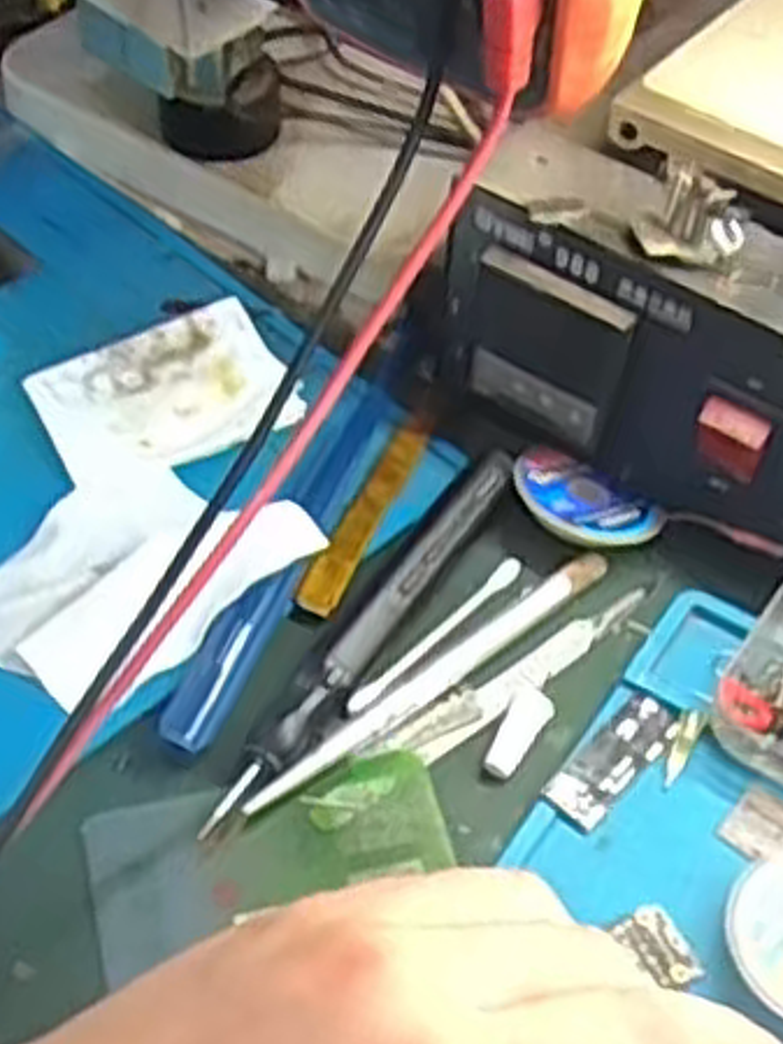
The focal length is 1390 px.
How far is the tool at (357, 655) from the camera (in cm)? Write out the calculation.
Edge pixels: (488, 452), (211, 834)
Physical size across the view ≈ 12.7 cm
Apparent size = √((488 - 211)² + (834 - 452)²) = 472 px
Depth = focal length · physical size / apparent size = 1390 · 12.7 / 472 = 37.4 cm
